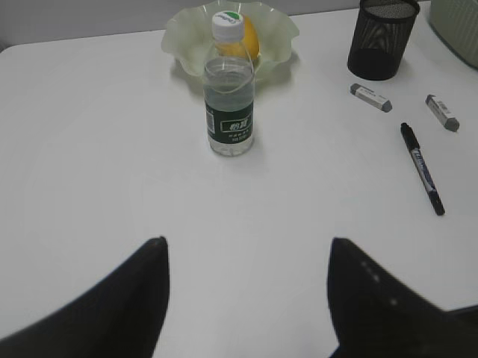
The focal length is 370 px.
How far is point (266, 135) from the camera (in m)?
0.493
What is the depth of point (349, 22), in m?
0.681
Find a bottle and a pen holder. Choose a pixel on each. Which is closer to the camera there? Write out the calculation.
Bottle: pixel (228, 77), depth ~ 38.6 cm
Pen holder: pixel (385, 22), depth ~ 49.8 cm
Comparison: 38.6 < 49.8
Closer to the camera: bottle
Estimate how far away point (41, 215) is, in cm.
41.6
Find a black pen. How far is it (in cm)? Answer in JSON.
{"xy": [411, 139], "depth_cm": 46.9}
